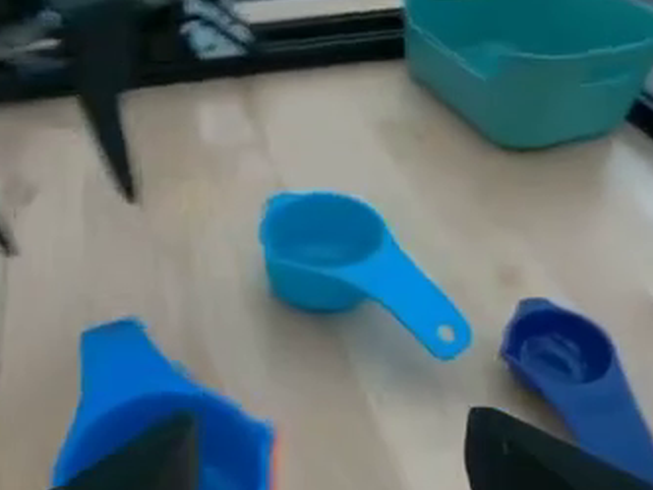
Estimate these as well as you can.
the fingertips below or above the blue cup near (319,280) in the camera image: below
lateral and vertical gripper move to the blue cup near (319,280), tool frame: right by 2cm / down by 4cm
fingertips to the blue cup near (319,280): 23cm
